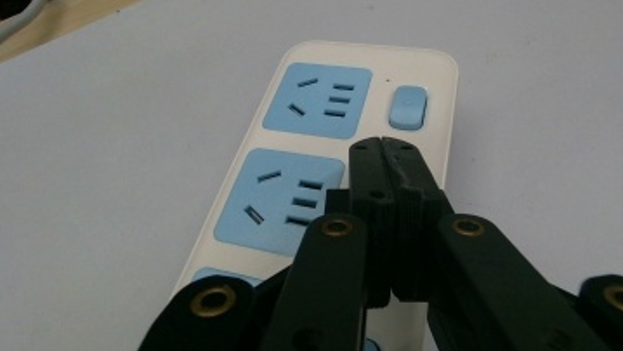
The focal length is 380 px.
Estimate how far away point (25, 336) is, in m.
0.133
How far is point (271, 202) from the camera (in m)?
0.116
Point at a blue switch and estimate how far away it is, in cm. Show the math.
Location: (412, 96)
Opposite edges: (393, 104), (423, 110)
Span in the image = sqrt((423 - 393)^2 + (110 - 104)^2) = 31 px
Real span: about 1.1 cm
Distance from the camera = focal length * real span / span in the image = 380 * 1.1 / 31 = 13.5 cm
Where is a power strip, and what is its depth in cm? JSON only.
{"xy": [353, 92], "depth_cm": 13.6}
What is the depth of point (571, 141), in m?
0.149
